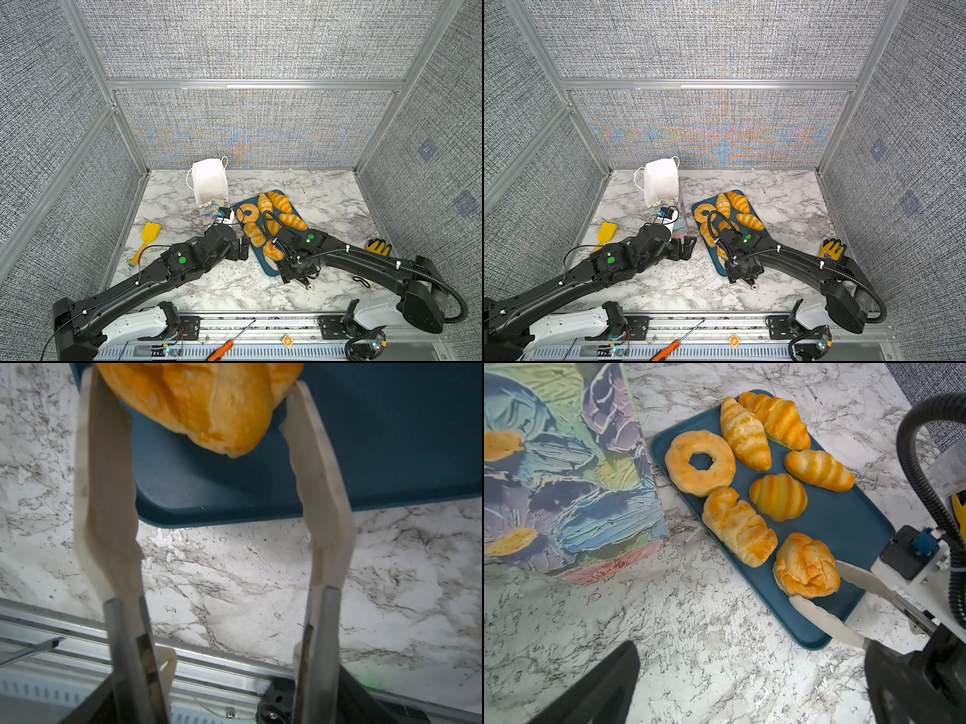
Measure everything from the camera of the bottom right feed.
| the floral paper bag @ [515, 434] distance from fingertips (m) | 0.141 |
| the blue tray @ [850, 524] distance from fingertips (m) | 0.357 |
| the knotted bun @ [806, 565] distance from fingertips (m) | 0.221 |
